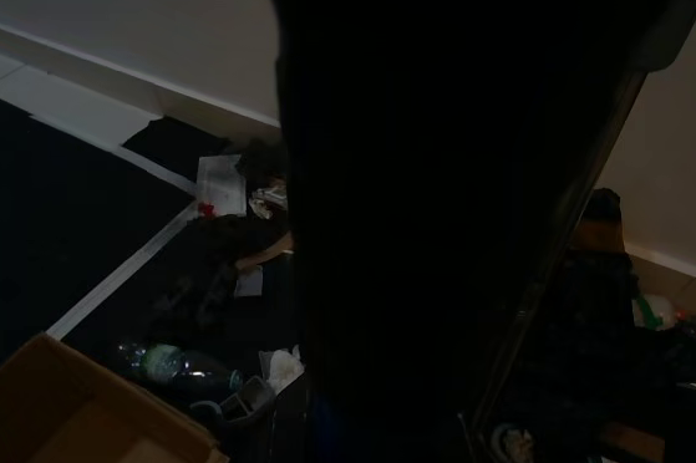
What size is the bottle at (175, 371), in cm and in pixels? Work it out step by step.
True size ~ 18.4 cm
Opposite edges: (122, 359), (239, 387)
Size in the image = sqrt((239 - 122)**2 + (387 - 359)**2) = 120 px
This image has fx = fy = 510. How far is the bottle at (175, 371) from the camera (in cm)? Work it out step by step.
Distance = focal length * true size / size in the image = 510 * 18.4 / 120 = 78.2 cm
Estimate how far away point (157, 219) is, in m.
0.982
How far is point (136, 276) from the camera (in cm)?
89.1
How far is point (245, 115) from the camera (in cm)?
104.5
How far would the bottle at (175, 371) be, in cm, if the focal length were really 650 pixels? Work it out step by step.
Distance = focal length * true size / size in the image = 650 * 18.4 / 120 = 99.7 cm
